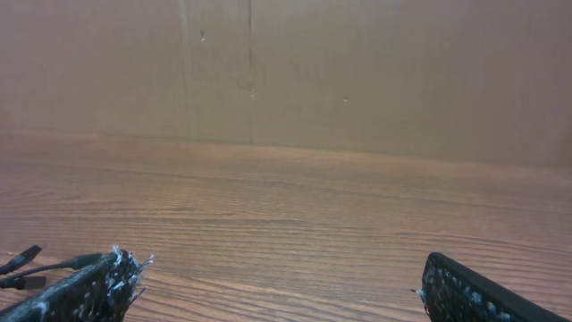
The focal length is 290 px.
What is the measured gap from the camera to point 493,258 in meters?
0.348

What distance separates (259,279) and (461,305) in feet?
0.878

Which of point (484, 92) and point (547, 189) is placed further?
point (484, 92)

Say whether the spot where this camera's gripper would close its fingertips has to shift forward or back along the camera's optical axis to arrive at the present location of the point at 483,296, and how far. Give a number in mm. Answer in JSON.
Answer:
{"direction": "back", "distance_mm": 26}

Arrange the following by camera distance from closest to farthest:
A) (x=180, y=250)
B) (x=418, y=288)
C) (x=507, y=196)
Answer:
(x=418, y=288), (x=180, y=250), (x=507, y=196)

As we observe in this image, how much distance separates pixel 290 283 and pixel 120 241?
0.741 ft

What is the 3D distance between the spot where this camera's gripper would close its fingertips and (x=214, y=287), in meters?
0.246

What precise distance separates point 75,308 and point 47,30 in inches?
31.24

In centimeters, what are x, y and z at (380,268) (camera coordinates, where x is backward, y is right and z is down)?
(-33.1, 11.1, 12.5)

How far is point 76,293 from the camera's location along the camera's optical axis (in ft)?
0.219

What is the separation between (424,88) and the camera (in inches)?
21.89

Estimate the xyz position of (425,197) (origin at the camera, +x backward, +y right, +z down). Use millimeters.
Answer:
(-466, 230, 61)

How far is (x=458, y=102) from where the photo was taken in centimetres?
55.6

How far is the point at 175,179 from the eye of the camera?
1.678 feet

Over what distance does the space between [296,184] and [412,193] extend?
193 mm

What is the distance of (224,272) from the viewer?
12.83 inches

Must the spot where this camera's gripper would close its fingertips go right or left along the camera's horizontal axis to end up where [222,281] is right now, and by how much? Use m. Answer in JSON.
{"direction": "left", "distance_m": 0.066}

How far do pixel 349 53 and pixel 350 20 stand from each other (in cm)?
5.8

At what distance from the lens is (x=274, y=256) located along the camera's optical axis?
348 millimetres

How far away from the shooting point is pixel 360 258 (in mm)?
345

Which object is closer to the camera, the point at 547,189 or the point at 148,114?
the point at 547,189

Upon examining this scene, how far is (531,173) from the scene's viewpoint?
0.543 meters

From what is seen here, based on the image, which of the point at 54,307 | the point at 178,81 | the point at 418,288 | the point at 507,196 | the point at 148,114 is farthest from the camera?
the point at 148,114

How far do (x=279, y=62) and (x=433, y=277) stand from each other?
1.786ft

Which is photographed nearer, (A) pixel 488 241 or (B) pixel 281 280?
(B) pixel 281 280

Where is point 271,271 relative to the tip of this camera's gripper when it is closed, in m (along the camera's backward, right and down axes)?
(-0.233, -0.014, 0.092)

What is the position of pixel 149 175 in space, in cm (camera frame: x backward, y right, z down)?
(-52.4, -24.3, 2.9)
